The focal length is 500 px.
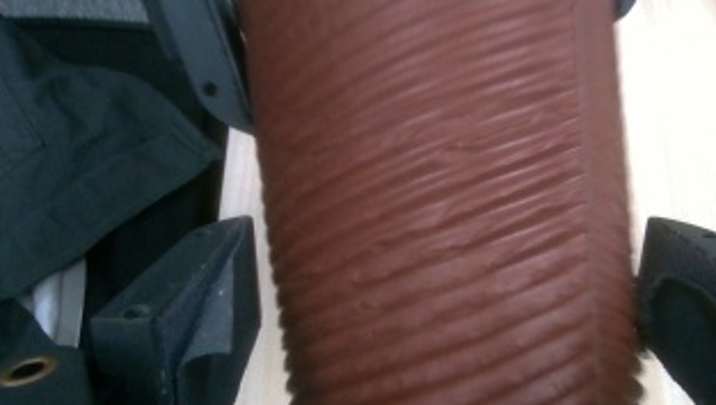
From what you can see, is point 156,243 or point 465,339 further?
point 156,243

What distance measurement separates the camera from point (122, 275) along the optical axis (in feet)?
0.983

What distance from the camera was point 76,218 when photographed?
0.297 meters

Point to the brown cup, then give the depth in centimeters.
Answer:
[438,220], 7.2 centimeters

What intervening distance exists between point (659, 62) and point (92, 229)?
0.329 metres

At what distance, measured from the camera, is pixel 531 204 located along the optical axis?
0.233 feet

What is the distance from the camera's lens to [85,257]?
29.6cm

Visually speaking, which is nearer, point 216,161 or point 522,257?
point 522,257

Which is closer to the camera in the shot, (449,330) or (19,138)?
(449,330)

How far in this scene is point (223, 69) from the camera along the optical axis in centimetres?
10.3

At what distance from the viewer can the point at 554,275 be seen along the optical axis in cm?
7.1

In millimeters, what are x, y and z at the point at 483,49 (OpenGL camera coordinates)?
(18, 22, -70)

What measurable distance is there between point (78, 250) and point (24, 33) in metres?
0.184

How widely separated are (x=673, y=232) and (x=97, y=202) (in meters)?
0.300

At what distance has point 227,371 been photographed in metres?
0.079

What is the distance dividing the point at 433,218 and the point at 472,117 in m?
0.016

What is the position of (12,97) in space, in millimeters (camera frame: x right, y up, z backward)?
(-203, 62, -312)

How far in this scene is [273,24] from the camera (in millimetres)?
87
